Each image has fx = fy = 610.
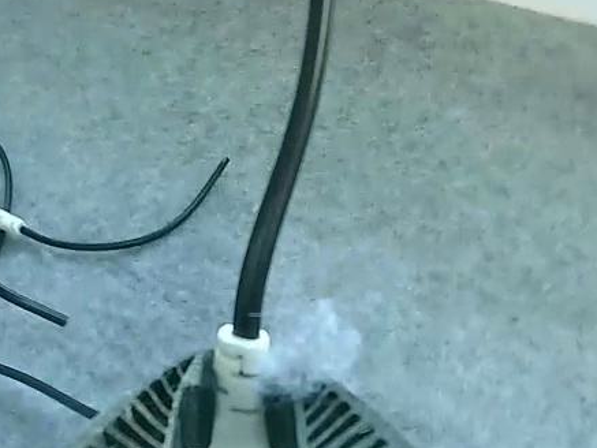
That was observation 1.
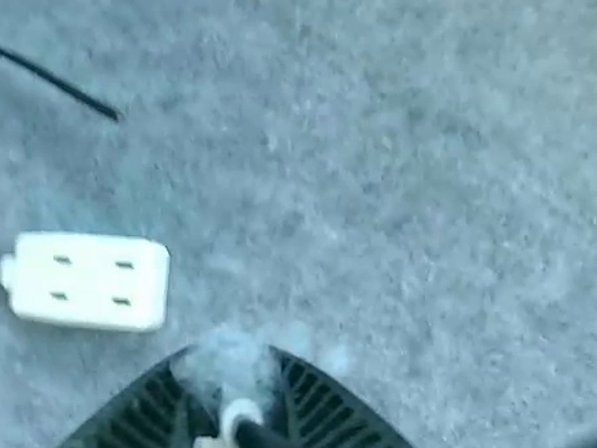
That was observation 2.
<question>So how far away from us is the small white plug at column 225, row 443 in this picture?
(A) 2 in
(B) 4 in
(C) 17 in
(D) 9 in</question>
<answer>(B) 4 in</answer>
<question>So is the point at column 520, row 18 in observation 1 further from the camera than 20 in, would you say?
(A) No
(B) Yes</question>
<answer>(A) No</answer>
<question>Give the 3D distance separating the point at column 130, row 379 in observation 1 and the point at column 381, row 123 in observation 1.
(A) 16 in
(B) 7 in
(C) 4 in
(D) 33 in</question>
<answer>(B) 7 in</answer>
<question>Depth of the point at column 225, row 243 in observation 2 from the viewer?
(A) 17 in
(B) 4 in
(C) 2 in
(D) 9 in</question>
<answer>(D) 9 in</answer>
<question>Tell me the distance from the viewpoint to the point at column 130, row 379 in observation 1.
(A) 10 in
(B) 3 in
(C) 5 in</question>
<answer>(A) 10 in</answer>
